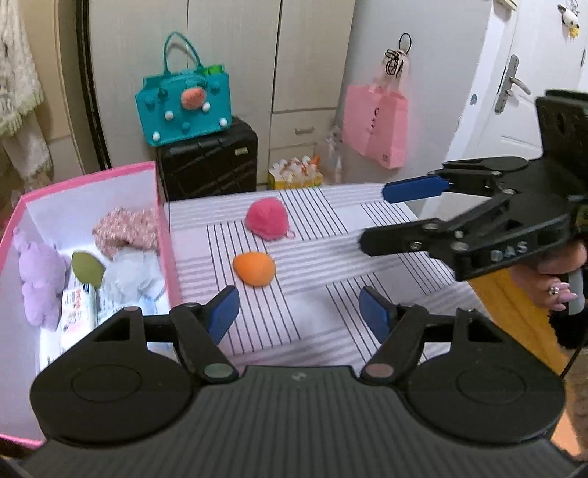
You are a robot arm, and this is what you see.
1. i need the depth for the orange ball at pixel <254, 268>
about 298 mm
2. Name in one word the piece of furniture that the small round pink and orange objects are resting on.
Table
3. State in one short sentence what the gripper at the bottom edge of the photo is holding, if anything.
The gripper is not holding anything.
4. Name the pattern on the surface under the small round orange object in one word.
Striped
